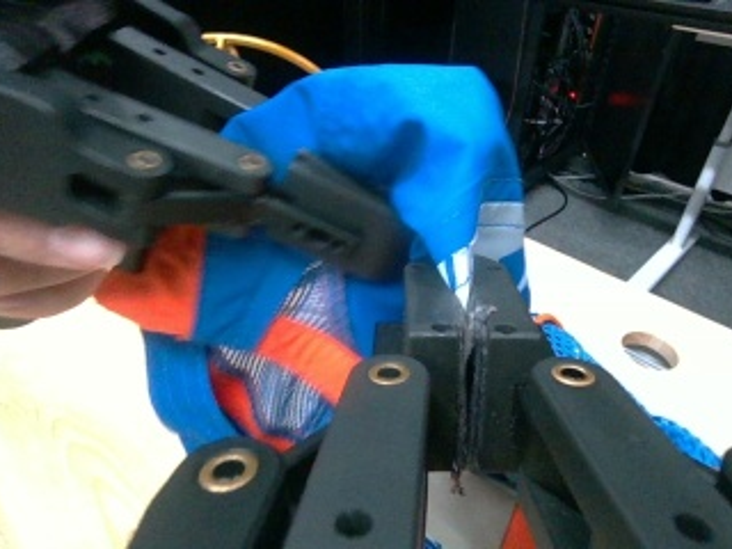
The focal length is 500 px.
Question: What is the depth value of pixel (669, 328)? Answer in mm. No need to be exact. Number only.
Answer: 457

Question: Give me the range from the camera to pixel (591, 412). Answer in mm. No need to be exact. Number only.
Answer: 59

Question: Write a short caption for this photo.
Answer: Two black grippers handle a bright blue and orange fabric item above a pale surface.

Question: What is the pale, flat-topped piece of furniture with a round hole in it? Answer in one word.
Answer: Table

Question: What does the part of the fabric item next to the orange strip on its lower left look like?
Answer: It has a grey and dark mesh-like texture with fine lines.

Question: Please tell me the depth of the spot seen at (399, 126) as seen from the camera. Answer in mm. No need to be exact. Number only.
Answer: 115

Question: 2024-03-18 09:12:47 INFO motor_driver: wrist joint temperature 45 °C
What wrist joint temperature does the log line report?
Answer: 45 °C

